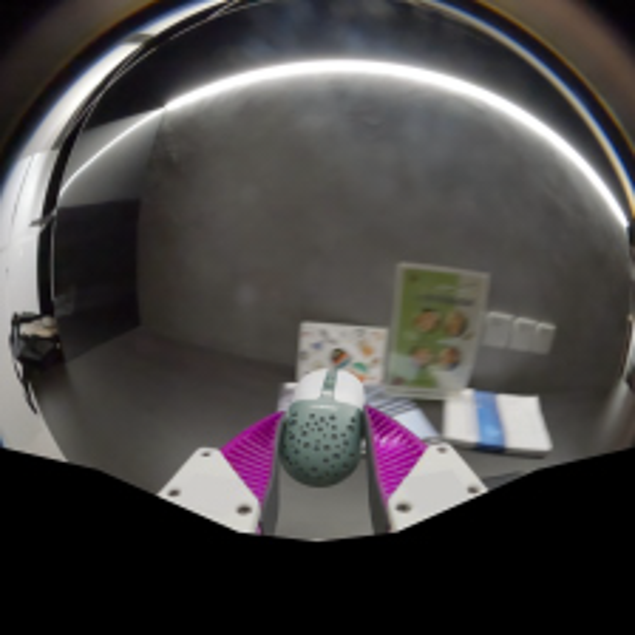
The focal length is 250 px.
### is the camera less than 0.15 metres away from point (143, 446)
no

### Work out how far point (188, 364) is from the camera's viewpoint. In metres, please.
Looks like 0.627 metres.

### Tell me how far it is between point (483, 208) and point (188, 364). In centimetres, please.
I'd say 90.1 centimetres.

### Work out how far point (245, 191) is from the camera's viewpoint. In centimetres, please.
It's roughly 60.8 centimetres from the lens.

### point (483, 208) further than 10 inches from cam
yes

